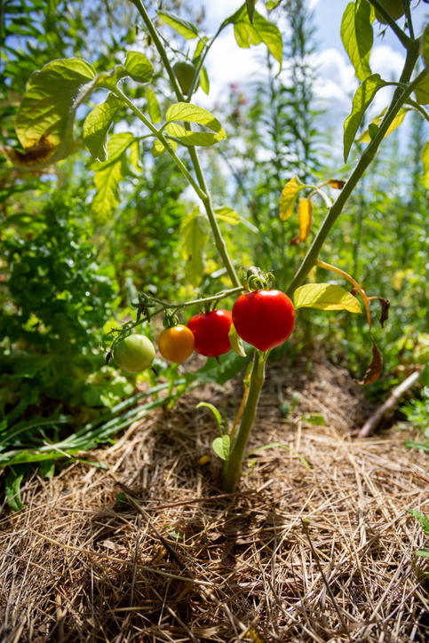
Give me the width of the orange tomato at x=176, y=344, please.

2.7 cm

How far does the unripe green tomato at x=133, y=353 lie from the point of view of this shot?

28.1 cm

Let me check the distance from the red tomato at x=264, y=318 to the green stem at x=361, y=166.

13.0 cm

